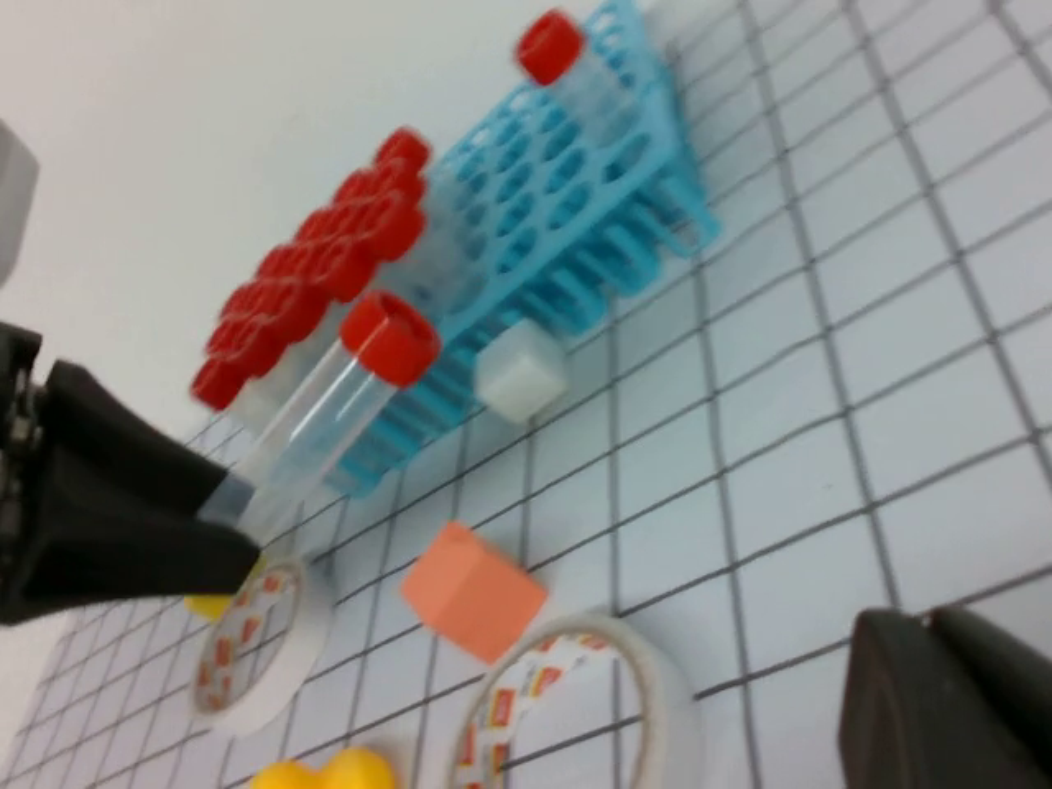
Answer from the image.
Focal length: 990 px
The estimated width of the white block at [523, 370] is 4.5 cm.
The distance separating the white block at [523, 370] and the rack at [559, 216] is roughly 7.1 cm.
